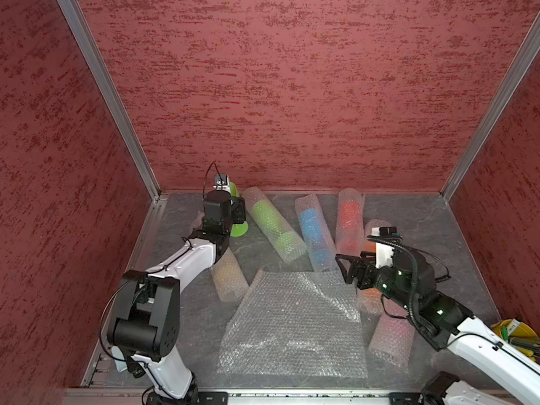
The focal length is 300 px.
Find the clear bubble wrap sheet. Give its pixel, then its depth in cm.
(283, 315), 90.6 cm
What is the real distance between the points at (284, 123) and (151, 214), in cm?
64.7
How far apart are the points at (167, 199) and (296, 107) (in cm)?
63.9
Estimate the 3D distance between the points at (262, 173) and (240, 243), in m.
0.293
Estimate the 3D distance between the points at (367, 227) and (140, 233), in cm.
84.5
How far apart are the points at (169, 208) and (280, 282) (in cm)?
55.3
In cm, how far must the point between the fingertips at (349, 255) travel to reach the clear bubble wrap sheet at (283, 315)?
29.4
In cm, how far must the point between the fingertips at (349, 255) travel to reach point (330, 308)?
24.0
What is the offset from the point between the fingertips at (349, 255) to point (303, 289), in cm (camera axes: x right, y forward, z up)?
-10.7, 19.0, -12.8
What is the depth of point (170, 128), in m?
1.037
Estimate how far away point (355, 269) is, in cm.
67.2
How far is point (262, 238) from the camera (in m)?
1.085
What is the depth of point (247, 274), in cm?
99.4
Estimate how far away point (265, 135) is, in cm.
105.1
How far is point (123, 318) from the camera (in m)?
0.482
